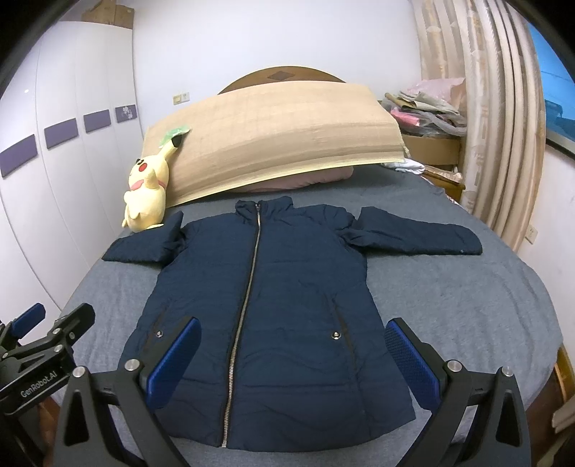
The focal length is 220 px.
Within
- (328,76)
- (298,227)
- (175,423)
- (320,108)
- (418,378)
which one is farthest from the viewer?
(328,76)

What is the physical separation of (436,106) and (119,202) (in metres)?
2.415

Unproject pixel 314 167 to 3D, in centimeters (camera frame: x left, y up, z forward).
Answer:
(-8.6, 30.3, 74.4)

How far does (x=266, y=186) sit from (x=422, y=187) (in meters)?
0.680

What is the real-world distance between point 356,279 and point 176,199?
2.516ft

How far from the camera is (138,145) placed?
4.892 feet

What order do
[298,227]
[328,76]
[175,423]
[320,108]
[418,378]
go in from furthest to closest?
[328,76] → [320,108] → [298,227] → [175,423] → [418,378]

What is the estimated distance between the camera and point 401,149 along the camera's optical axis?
0.693 meters

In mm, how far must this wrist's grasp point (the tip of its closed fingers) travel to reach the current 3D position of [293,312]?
235

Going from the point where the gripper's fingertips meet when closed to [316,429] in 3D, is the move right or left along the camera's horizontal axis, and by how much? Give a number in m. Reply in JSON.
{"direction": "right", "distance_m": 0.031}

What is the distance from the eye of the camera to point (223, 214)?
656mm

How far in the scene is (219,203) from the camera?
79.3cm

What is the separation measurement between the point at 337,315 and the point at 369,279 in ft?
0.401

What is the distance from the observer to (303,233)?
21.24 inches

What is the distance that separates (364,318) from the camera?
0.335 metres

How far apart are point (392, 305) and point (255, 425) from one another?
0.988ft

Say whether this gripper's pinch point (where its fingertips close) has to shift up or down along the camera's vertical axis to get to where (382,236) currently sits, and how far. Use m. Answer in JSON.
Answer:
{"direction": "up", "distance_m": 0.072}

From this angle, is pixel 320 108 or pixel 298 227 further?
pixel 320 108

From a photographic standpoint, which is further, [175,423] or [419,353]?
[175,423]

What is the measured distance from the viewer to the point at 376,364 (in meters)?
0.268

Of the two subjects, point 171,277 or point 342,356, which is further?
point 171,277

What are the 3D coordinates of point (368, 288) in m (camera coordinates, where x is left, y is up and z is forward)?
(-0.151, -0.070, 0.403)

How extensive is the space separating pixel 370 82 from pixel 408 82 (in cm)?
39.7

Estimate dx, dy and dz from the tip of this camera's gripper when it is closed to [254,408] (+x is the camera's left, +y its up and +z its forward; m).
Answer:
(0.047, -0.163, 0.099)

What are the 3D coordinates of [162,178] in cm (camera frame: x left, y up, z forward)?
(46.7, 27.1, 68.3)

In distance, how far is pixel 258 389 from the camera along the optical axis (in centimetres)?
25.0

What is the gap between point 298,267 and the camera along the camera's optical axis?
44.9 cm
